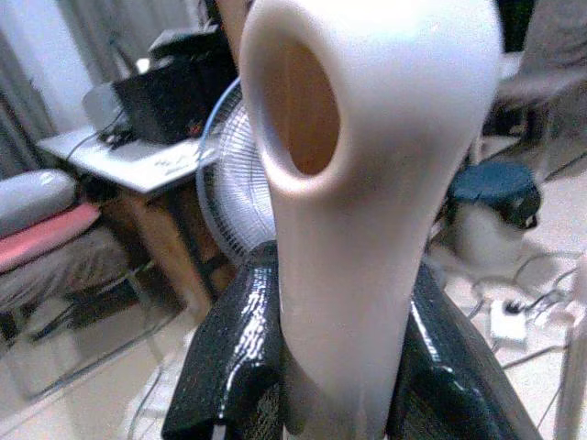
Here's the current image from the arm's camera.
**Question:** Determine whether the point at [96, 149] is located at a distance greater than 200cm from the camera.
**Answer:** No

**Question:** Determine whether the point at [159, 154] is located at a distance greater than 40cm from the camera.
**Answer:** Yes

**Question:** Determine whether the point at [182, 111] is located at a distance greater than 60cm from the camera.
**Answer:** Yes

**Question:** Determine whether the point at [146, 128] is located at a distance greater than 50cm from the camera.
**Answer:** Yes

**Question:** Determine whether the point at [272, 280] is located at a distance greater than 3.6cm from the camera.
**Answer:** Yes

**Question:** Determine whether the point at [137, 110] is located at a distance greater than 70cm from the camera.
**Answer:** Yes

